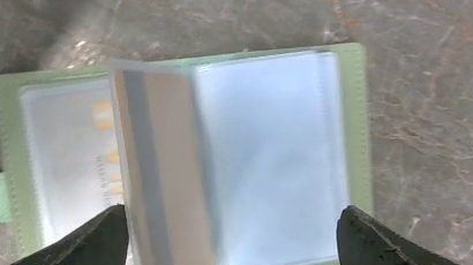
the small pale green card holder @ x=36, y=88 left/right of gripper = Left.
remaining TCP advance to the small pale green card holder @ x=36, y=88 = 6.6 centimeters.
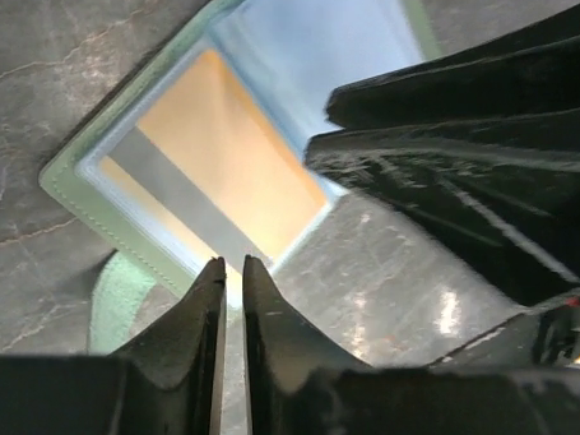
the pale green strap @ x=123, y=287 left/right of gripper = Left.
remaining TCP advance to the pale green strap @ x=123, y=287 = 1.5 centimeters.
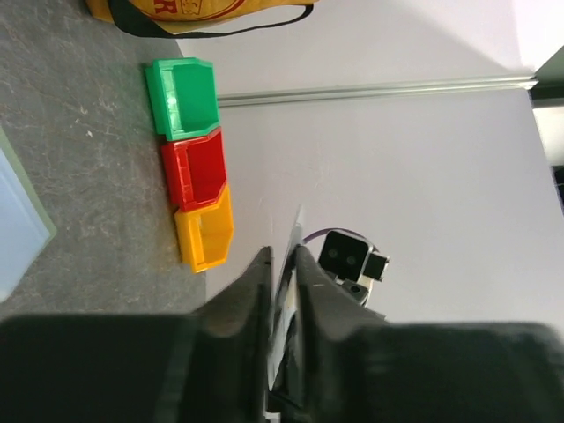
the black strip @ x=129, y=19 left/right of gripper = Left.
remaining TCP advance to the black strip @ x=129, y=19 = 31.5 centimeters.
